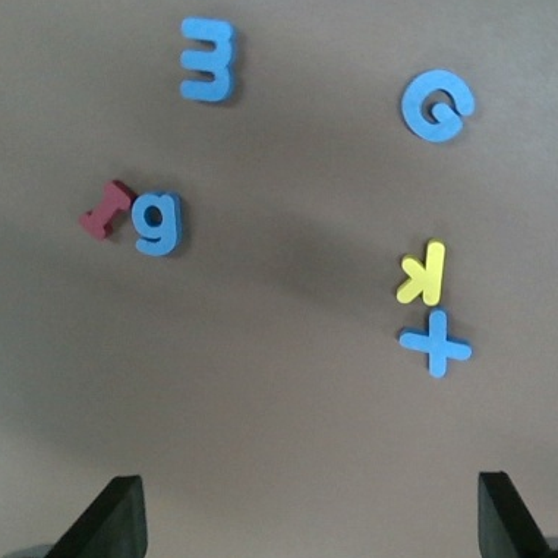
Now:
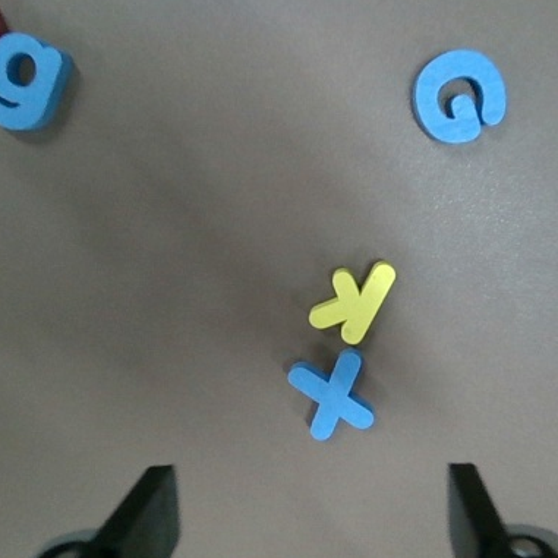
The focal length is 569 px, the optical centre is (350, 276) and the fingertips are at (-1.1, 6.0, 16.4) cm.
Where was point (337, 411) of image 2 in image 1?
[443, 353]
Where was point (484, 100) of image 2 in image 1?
[455, 100]
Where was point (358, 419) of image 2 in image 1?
[460, 354]
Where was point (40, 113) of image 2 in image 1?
[174, 237]
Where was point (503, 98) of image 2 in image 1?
[469, 93]
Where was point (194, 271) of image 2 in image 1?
[308, 295]
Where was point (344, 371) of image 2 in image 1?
[437, 324]
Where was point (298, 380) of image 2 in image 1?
[407, 342]
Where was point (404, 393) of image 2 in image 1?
[487, 325]
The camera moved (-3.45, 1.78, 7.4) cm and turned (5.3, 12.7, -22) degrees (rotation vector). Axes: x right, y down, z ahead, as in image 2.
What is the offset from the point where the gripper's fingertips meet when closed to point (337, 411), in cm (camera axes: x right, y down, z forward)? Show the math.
Same point in image 1: (443, 353)
Lens distortion: small
Corrected for the turn = (443, 353) rotated by (-5.3, -12.7, 22) degrees = (273, 411)
Parallax in x = 273 - 337 = -64 px
Pixels from centre = 273 - 350 = -77 px
Depth = (focal length · move right - pixels from centre · move ahead) / parallax = (569 · (-3.45) - (-77) · 7.4) / (-64) = (-1963.05 - (-569.8)) / (-64) = -1393.25 / (-64) = 21.8 cm
Right of the camera = (x - centre x) · depth / focal length = (337 - 350) · 21.8 / 569 = -0.5 cm
Down from the camera = (y - centre y) · depth / focal length = (411 - 276) · 21.8 / 569 = 5.2 cm
From the fingertips = (right, down, depth) - fingertips = (-0.5, 5.2, 21.8) - (-1.1, 6.0, 16.4) = (0.6, -0.8, 5.4) cm
Between the fingers? no
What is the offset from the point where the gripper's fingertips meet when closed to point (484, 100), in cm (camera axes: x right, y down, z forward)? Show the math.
Same point in image 1: (455, 100)
Lens distortion: small
Corrected for the turn = (455, 100) rotated by (-5.3, -12.7, 22) degrees = (375, 185)
Parallax in x = 375 - 484 = -109 px
Pixels from centre = 375 - 350 = 25 px
Depth = (focal length · move right - pixels from centre · move ahead) / parallax = (569 · (-3.45) - 25 · 7.4) / (-109) = (-1963.05 - 185) / (-109) = -2148.05 / (-109) = 19.7 cm
Right of the camera = (x - centre x) · depth / focal length = (484 - 350) · 19.7 / 569 = 4.6 cm
Down from the camera = (y - centre y) · depth / focal length = (100 - 276) · 19.7 / 569 = -6.1 cm
From the fingertips = (right, down, depth) - fingertips = (4.6, -6.1, 19.7) - (-1.1, 6.0, 16.4) = (5.7, -12.1, 3.3) cm
Between the fingers? no
